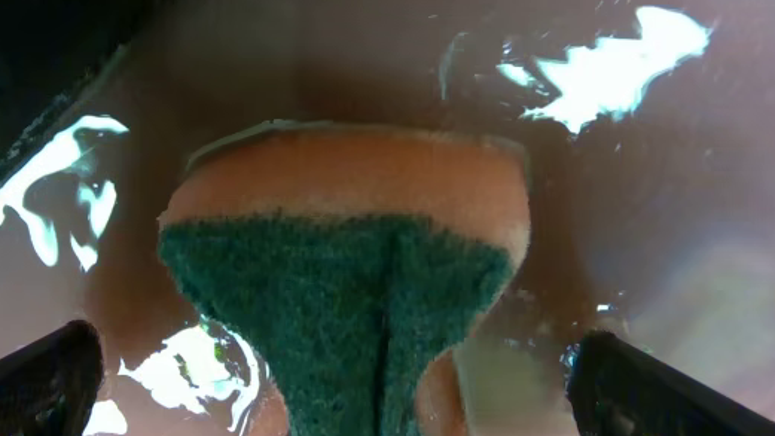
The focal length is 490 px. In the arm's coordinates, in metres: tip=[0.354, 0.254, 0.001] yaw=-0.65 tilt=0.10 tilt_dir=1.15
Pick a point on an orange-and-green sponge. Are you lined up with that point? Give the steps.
Orange-and-green sponge: at (348, 267)
Where the gripper would land: (330, 349)
Offset right in the picture ≈ 0.004 m
Offset up in the picture ≈ 0.027 m
Picture right, in the arm's axes = (cos(yaw), sin(yaw)) = (cos(-0.65), sin(-0.65)) = (0.796, -0.605)
Picture up, in the arm's axes = (-sin(yaw), cos(yaw)) = (0.605, 0.796)
Move = offset right × picture right + offset up × picture up = 0.004 × (0.796, -0.605) + 0.027 × (0.605, 0.796) = (0.020, 0.019) m
Goal = tip + move = (0.354, 0.254) + (0.020, 0.019) = (0.374, 0.273) m
Length of the move = √(0.020² + 0.019²) = 0.028 m
Lined up (within 0.02 m)? 0.028 ≥ 0.02, so no
